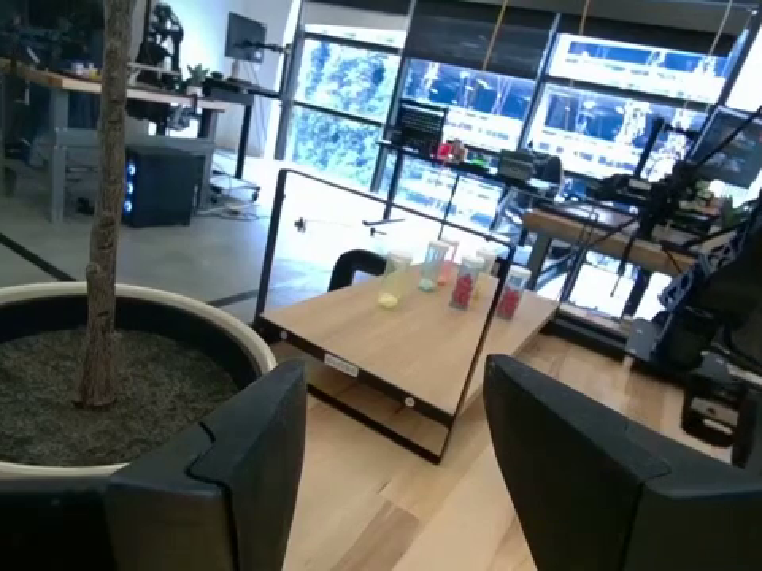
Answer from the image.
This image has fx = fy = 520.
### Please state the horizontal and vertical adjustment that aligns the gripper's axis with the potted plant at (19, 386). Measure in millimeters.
left 130 millimeters / down 40 millimeters

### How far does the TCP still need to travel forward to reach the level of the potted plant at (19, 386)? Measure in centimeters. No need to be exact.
7 centimeters

